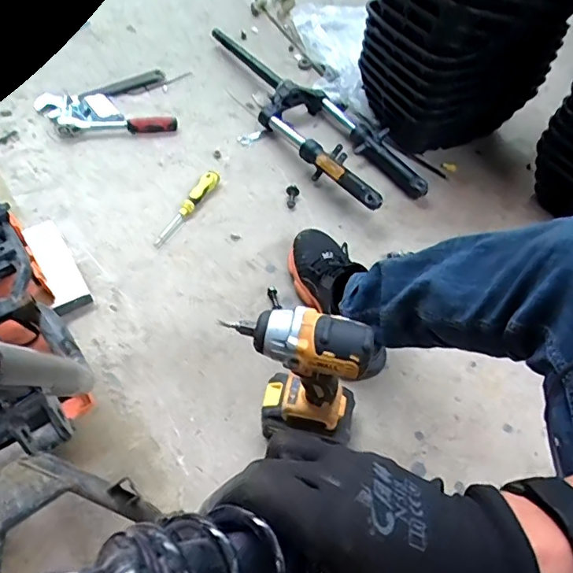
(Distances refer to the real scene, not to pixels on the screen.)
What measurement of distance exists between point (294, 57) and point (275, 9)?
0.863 ft

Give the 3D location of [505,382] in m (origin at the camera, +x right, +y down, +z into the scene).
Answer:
(0.341, 0.149, 0.781)

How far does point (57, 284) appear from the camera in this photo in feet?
2.682

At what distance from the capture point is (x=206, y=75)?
125.4 cm

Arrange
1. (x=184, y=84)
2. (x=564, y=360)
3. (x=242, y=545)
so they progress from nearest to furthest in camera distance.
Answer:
(x=242, y=545) < (x=564, y=360) < (x=184, y=84)

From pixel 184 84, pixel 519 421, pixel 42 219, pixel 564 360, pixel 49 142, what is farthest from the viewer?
pixel 184 84

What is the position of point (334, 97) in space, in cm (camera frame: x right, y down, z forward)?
(11.3, -44.9, 119.4)

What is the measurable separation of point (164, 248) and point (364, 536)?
2.507 feet

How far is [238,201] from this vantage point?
998mm

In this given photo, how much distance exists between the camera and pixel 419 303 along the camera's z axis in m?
0.589

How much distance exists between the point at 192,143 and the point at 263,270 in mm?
381

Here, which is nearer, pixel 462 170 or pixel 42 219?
pixel 42 219

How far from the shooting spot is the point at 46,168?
101.3 centimetres

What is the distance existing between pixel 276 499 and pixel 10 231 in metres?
0.724

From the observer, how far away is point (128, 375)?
765 mm

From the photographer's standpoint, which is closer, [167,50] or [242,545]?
[242,545]

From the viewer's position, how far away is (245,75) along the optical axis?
124.0 centimetres

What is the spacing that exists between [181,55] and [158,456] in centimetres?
104.3

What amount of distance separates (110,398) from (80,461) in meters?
0.095

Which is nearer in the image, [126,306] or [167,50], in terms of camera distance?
[126,306]

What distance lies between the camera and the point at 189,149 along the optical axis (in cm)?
108.2

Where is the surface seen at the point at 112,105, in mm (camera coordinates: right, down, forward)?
(-392, -410, 1133)

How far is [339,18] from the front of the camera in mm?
1447
